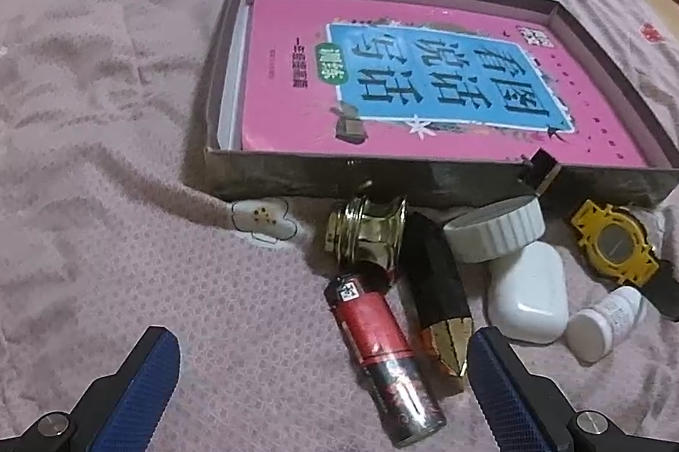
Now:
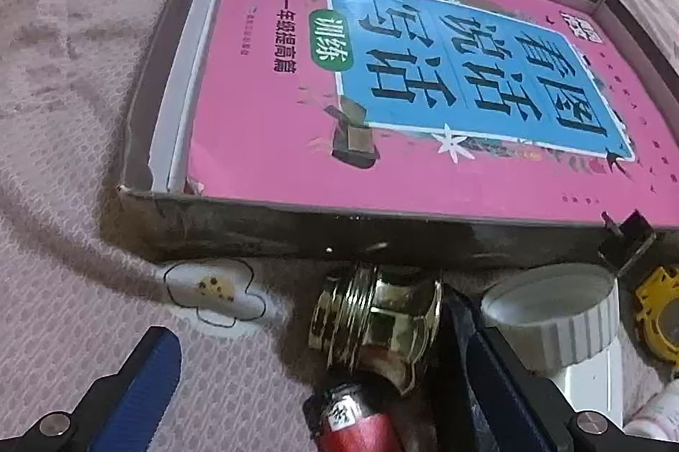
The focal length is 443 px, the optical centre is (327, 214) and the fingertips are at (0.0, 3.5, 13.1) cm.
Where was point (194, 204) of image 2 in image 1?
[251, 156]
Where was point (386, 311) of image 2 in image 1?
[371, 218]
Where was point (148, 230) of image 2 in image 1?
[221, 178]
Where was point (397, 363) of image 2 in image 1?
[382, 250]
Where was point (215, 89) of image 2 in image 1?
[254, 100]
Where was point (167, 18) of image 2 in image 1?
[219, 54]
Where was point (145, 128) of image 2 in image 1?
[215, 120]
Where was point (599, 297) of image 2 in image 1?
[521, 206]
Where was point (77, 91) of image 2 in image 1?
[154, 106]
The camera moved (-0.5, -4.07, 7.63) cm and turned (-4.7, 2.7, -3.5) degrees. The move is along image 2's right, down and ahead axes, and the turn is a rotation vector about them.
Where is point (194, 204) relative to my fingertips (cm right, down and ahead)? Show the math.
In image 1: (251, 156)
Lens distortion: small
Without the rotation = (251, 156) rotated by (4.7, -2.7, 3.5) degrees = (233, 113)
Shift in y = 113 − 204 = -91 px
Pixels from centre = 113 − 214 = -101 px
Depth = (focal length × move down − pixels from centre × move ahead) / shift = (443 × (-4.07) − (-101) × 7.63) / (-91) = (-1803.01 − (-770.63)) / (-91) = -1032.38 / (-91) = 11.3 cm
Right of the camera = (x − centre x) × depth / focal length = (194 − 327) × 11.3 / 443 = -3.4 cm
Down from the camera = (y − centre y) × depth / focal length = (204 − 214) × 11.3 / 443 = -0.3 cm
Offset = (right, down, depth) − fingertips = (-3.4, -0.3, 11.3) − (0.0, 3.5, 13.1) = (-3.4, -3.8, -1.8) cm
Between the fingers? no
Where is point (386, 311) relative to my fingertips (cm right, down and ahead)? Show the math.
In image 1: (371, 218)
Lens distortion: small
Without the rotation = (371, 218) rotated by (4.7, -2.7, 3.5) degrees = (351, 184)
Shift in y = 184 − 311 = -127 px
Pixels from centre = 184 − 214 = -30 px
Depth = (focal length × move down − pixels from centre × move ahead) / shift = (443 × (-4.07) − (-30) × 7.63) / (-127) = (-1803.01 − (-228.9)) / (-127) = -1574.11 / (-127) = 12.4 cm
Right of the camera = (x − centre x) × depth / focal length = (386 − 327) × 12.4 / 443 = 1.7 cm
Down from the camera = (y − centre y) × depth / focal length = (311 − 214) × 12.4 / 443 = 2.7 cm
Offset = (right, down, depth) − fingertips = (1.7, 2.7, 12.4) − (0.0, 3.5, 13.1) = (1.7, -0.8, -0.7) cm
Between the fingers? yes
